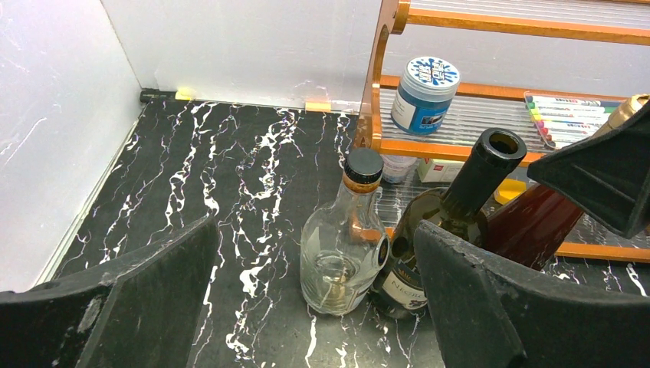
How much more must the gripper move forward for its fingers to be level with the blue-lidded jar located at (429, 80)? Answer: 9.3 inches
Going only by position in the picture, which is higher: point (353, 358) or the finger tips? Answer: the finger tips
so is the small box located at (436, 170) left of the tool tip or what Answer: nope
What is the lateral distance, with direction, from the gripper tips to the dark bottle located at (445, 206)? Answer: 4.1 inches to the right
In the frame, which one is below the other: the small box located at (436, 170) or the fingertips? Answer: the fingertips
